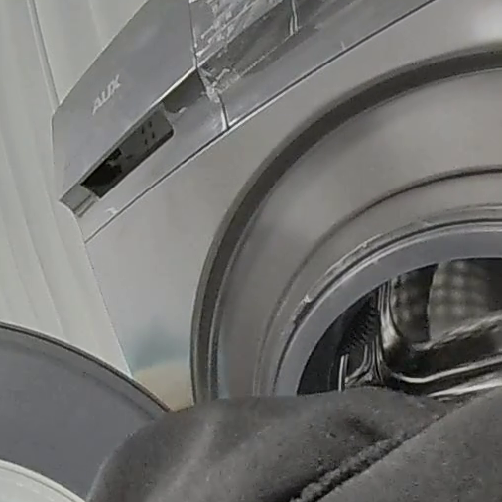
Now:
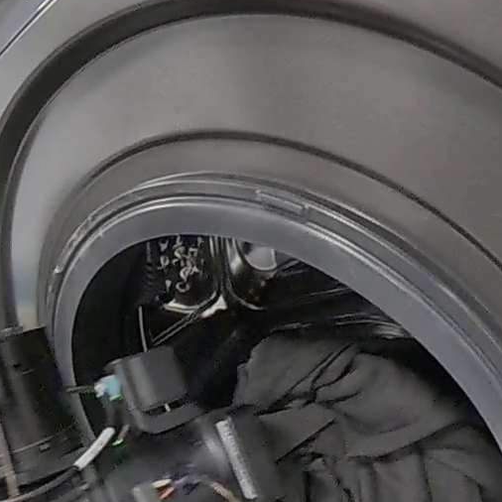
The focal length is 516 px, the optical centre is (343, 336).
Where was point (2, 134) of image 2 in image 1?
[269, 165]
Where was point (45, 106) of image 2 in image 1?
[318, 142]
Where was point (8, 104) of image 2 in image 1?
[286, 136]
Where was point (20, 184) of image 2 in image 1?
[266, 216]
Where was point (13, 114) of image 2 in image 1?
[288, 146]
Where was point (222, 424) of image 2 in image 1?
moved
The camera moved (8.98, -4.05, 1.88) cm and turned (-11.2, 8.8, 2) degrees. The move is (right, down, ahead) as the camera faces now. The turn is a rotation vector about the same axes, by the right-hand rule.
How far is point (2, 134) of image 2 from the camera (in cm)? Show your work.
Same point in image 1: (269, 165)
Lens distortion: too large to triangulate
Estimated depth ≈ 22.5 cm
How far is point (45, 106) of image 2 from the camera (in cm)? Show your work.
Same point in image 1: (318, 142)
Lens distortion: too large to triangulate
Estimated depth ≈ 21.3 cm
